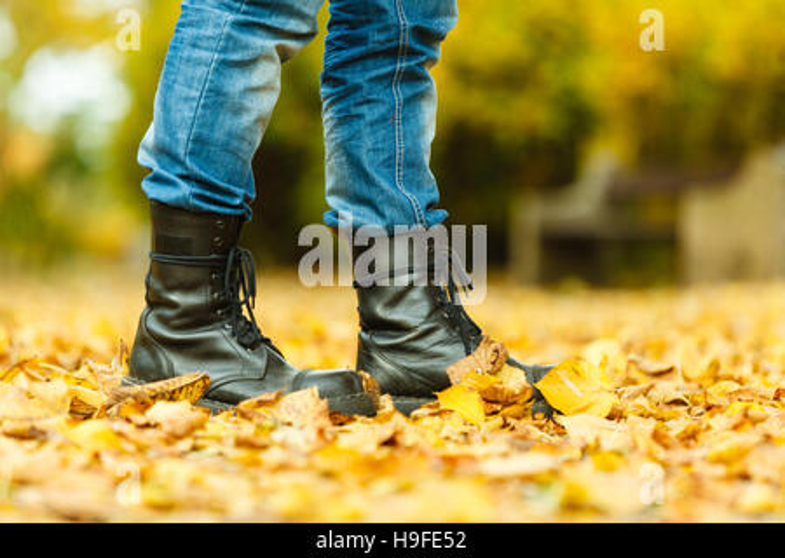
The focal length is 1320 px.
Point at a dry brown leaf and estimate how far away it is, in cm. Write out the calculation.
Position in the image: (480, 360)
Edges: (449, 375), (505, 347)
Apparent size = √((505 − 449)² + (375 − 347)²) = 63 px
Actual size ≈ 7.1 cm
Distance from the camera = focal length × actual size ÷ apparent size = 1320 × 7.1 ÷ 63 = 148.8 cm
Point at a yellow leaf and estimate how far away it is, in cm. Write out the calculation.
Position in the image: (578, 389)
Edges: (539, 381), (616, 400)
Apparent size = √((616 − 539)² + (400 − 381)²) = 79 px
Actual size ≈ 8.7 cm
Distance from the camera = focal length × actual size ÷ apparent size = 1320 × 8.7 ÷ 79 = 145.4 cm
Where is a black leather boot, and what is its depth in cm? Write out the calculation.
Position in the image: (218, 319)
Edges: (152, 203), (346, 414)
Apparent size = √((346 − 152)² + (414 − 203)²) = 287 px
Actual size ≈ 31.3 cm
Distance from the camera = focal length × actual size ÷ apparent size = 1320 × 31.3 ÷ 287 = 144.0 cm
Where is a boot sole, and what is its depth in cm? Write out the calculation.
Position in the image: (334, 403)
Edges: (122, 384), (375, 407)
Apparent size = √((375 − 122)² + (407 − 384)²) = 254 px
Actual size ≈ 27.7 cm
Distance from the camera = focal length × actual size ÷ apparent size = 1320 × 27.7 ÷ 254 = 144.0 cm
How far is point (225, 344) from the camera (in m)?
1.451
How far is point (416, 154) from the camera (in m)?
1.544
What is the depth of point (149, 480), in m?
1.181
